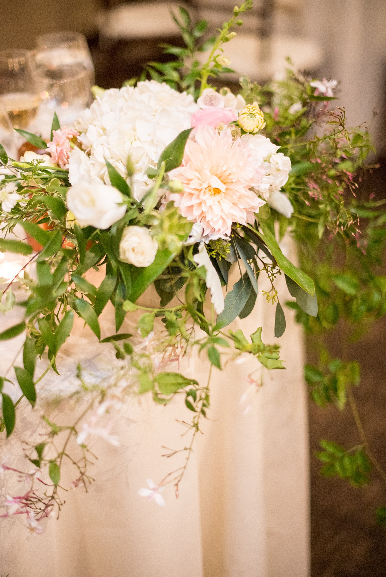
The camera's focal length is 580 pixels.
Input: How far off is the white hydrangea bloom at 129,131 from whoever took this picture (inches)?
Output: 26.3 in
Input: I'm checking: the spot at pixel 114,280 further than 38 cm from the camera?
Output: yes
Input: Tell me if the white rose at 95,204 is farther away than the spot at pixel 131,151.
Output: no
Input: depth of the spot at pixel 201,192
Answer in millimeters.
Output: 639 mm
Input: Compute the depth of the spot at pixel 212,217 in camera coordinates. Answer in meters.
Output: 0.638 m
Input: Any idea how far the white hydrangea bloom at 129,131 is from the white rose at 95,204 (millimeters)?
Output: 159 mm
